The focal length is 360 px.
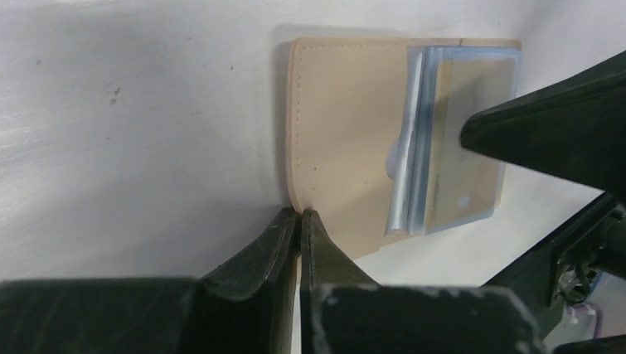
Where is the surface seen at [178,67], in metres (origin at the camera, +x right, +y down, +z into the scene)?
(-0.042, -0.034, 0.112)

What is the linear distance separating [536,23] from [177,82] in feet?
0.684

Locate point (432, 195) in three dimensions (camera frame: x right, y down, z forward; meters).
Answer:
(0.063, 0.010, 0.191)

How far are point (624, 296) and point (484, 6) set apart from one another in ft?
1.953

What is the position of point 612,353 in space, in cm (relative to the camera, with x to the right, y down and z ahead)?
(5.8, 3.4, 6.9)

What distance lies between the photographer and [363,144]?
0.158 metres

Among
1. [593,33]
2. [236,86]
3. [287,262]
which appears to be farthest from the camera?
[593,33]

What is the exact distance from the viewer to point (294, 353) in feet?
0.194

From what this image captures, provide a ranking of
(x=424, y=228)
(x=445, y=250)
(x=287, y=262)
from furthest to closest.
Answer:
(x=445, y=250) > (x=424, y=228) > (x=287, y=262)

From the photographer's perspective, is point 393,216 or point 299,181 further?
point 393,216

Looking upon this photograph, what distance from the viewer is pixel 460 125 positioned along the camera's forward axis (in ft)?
0.609

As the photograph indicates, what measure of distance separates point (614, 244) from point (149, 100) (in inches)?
17.15

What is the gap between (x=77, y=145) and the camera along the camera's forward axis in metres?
0.104

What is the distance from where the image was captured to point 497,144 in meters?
0.141

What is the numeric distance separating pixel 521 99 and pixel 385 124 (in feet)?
0.177

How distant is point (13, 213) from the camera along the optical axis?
10.0 centimetres

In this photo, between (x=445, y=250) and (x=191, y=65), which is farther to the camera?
(x=445, y=250)

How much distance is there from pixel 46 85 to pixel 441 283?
0.765 feet

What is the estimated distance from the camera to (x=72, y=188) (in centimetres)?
10.6

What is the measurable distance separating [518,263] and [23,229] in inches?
12.93

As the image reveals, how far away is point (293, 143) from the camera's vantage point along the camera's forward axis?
0.140m

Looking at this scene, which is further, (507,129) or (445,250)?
(445,250)

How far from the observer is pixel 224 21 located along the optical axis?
115 mm
